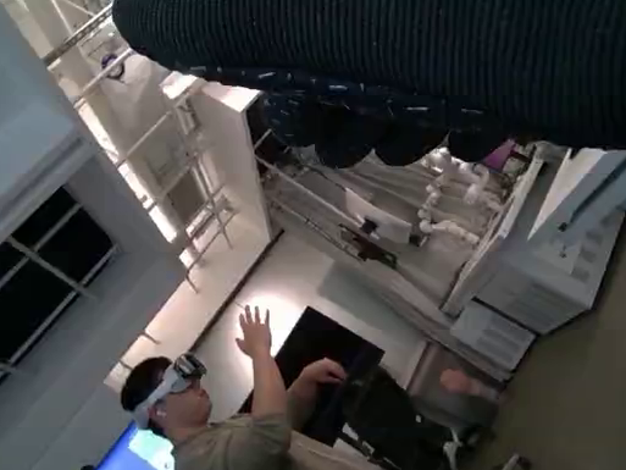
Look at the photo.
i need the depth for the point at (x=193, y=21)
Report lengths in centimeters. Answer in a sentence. I'd estimate 8.6 cm.
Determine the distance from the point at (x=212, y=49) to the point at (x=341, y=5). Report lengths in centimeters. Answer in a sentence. It comes to 2.6 cm.
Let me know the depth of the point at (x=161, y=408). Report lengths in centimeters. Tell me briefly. Approximately 126.4 cm.
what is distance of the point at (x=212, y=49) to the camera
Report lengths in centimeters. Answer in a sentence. I'd estimate 8.7 cm.
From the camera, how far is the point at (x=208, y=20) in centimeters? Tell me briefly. 8.5 cm.
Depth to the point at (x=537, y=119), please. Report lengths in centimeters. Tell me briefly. 6.9 cm.
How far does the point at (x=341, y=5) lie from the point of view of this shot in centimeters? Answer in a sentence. The depth is 7.4 cm.
